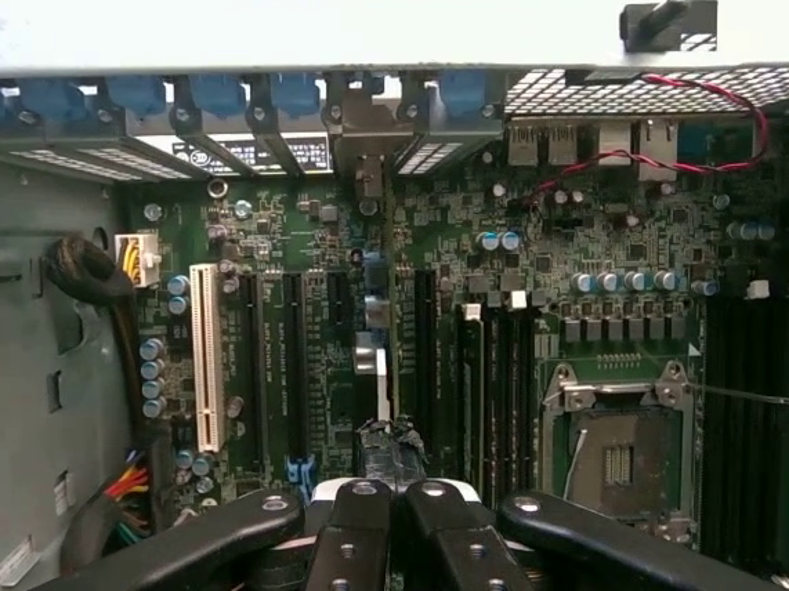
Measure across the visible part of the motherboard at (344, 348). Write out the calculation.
Actual span ~ 27.2 cm
Edge pixels: (142, 355), (707, 338)
Span in the image = sqrt((707 - 142)**2 + (355 - 338)**2) = 565 px
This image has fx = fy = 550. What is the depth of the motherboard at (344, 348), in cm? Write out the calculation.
Depth = focal length * actual span / span in the image = 550 * 27.2 / 565 = 26.5 cm
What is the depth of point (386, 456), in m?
0.148
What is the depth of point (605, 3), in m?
0.105
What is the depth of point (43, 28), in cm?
10.2
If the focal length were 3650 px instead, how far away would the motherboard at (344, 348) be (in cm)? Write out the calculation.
Depth = focal length * actual span / span in the image = 3650 * 27.2 / 565 = 175.7 cm
